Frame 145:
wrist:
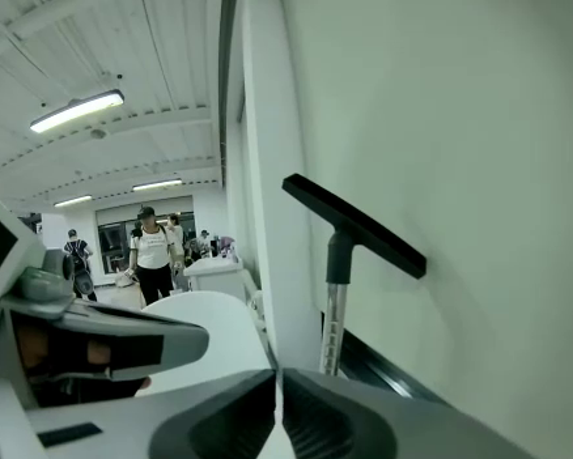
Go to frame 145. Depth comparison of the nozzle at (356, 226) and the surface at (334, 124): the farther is the surface at (334, 124).
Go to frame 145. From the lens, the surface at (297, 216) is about 73 centimetres away.
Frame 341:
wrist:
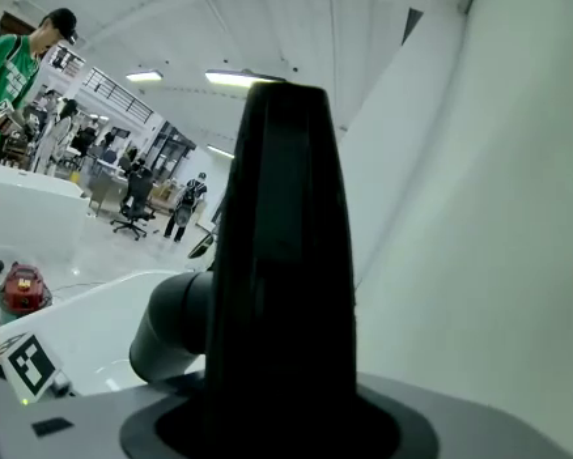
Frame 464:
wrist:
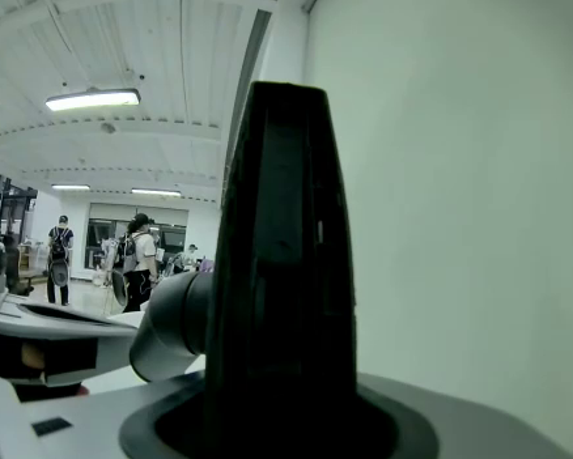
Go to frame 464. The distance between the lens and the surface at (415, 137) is 27 centimetres.
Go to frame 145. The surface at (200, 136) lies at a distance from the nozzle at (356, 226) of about 391 centimetres.
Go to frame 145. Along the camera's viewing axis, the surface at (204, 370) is 88 centimetres out.
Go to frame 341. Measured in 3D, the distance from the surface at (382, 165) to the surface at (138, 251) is 334 centimetres.
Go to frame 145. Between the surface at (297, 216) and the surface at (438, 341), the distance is 58 centimetres.
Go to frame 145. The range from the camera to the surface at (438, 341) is 24 centimetres.
